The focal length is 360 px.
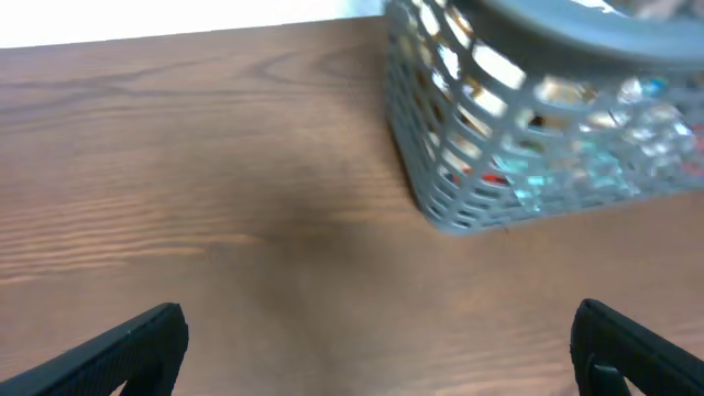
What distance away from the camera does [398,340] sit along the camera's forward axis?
33.0 cm

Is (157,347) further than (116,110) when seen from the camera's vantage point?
No

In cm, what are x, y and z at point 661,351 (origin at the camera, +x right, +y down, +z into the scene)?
(5.6, 2.8, 6.5)

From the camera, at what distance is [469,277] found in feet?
1.191

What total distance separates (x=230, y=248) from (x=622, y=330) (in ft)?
1.134

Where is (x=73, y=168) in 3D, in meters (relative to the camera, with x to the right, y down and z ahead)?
(-0.321, -0.035, 0.403)

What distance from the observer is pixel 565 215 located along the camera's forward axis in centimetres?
40.6

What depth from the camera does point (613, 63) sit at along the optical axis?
0.474 ft

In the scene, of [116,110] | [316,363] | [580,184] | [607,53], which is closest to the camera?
[607,53]

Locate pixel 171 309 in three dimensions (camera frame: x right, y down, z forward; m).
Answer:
(-0.047, 0.028, 0.090)

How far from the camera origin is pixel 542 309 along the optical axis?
35.0 cm

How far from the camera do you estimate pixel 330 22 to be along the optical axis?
553mm

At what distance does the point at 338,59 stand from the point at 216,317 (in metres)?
0.374

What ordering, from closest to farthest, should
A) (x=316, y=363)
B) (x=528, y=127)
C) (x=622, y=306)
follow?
(x=528, y=127)
(x=316, y=363)
(x=622, y=306)

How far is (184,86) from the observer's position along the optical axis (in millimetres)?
473

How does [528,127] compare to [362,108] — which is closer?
[528,127]

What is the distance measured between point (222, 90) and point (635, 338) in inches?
19.46

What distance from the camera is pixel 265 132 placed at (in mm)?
442

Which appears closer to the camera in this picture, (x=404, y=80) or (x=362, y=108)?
(x=404, y=80)

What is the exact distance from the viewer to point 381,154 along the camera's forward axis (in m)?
0.434

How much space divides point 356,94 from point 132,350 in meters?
0.445

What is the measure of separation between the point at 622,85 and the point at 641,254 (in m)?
0.315

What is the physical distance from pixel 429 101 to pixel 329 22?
0.368m
